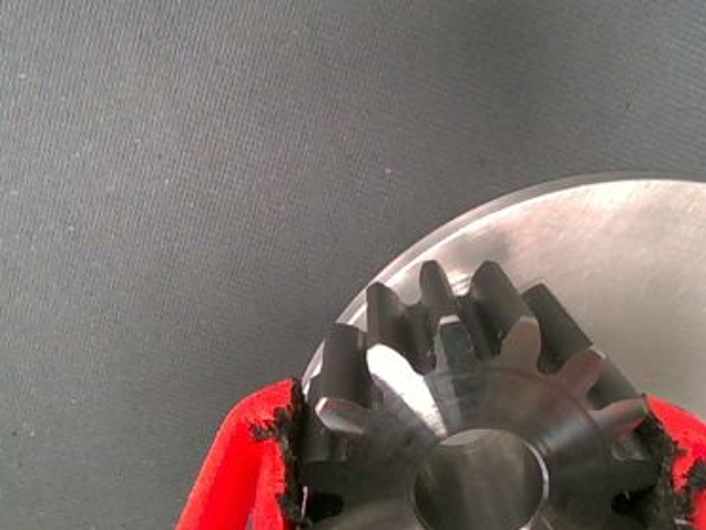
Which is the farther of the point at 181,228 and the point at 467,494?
the point at 181,228

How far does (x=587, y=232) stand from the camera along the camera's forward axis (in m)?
0.13

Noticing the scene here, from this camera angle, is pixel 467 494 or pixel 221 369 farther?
pixel 221 369

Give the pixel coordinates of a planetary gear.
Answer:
(467, 477)

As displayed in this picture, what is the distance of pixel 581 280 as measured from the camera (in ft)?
0.42

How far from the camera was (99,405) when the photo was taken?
143 millimetres

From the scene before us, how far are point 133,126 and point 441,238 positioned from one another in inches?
2.22

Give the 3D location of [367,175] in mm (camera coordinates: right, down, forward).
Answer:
(3, -16, 132)

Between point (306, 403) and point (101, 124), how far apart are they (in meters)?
0.07

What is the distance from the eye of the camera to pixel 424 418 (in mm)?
82

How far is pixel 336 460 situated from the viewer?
84mm

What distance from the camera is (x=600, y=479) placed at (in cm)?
8.2

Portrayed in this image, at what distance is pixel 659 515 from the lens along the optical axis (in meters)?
0.08

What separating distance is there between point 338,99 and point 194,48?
26 millimetres

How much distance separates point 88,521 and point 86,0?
99 millimetres

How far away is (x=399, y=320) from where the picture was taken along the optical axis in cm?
9.4

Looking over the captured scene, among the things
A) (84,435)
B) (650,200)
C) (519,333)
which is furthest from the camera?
(84,435)

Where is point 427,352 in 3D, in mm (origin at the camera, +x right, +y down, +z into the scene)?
(9, 10, 85)
